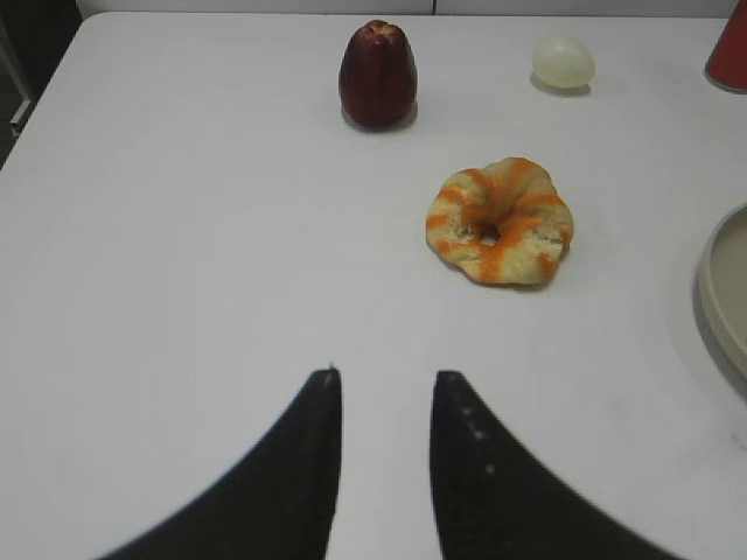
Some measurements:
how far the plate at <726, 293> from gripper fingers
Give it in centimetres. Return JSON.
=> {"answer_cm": 34.5}
